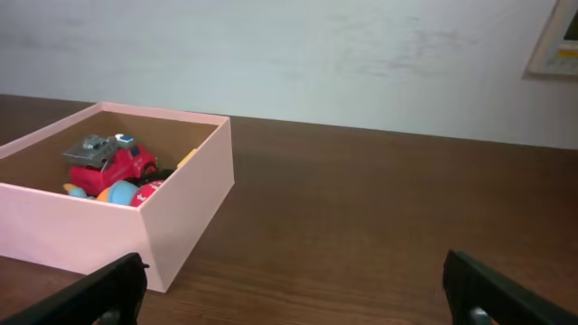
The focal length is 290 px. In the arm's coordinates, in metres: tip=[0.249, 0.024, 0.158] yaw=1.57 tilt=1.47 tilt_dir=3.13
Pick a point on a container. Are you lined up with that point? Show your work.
Container: pixel (184, 213)
Going straight down, the gripper lands: below the image
Error right in the image ≈ -0.096 m
Error up in the image ≈ 0.159 m
Image right, in the arm's axes = (cos(yaw), sin(yaw)) = (cos(1.57), sin(1.57)) = (0.001, 1.000)
Image up, in the arm's axes = (-sin(yaw), cos(yaw)) = (-1.000, 0.001)
Move = error right × image right + error up × image up = -0.096 × (0.001, 1.000) + 0.159 × (-1.000, 0.001) = (-0.159, -0.096) m
New position = tip + move = (0.249, 0.024) + (-0.159, -0.096) = (0.090, -0.072) m
Length of the move = √((-0.159)² + (-0.096)²) = 0.186 m
Lined up (within 0.02 m)? 0.186 ≥ 0.02, so no
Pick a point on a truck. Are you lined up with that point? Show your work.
Truck: pixel (108, 159)
Going straight down, the gripper lands: below the image
Error right in the image ≈ -0.205 m
Error up in the image ≈ 0.231 m
Image right, in the arm's axes = (cos(yaw), sin(yaw)) = (cos(1.57), sin(1.57)) = (0.001, 1.000)
Image up, in the arm's axes = (-sin(yaw), cos(yaw)) = (-1.000, 0.001)
Move = error right × image right + error up × image up = -0.205 × (0.001, 1.000) + 0.231 × (-1.000, 0.001) = (-0.231, -0.205) m
New position = tip + move = (0.249, 0.024) + (-0.231, -0.205) = (0.018, -0.181) m
Length of the move = √((-0.231)² + (-0.205)²) = 0.309 m
Lined up (within 0.02 m)? 0.309 ≥ 0.02, so no
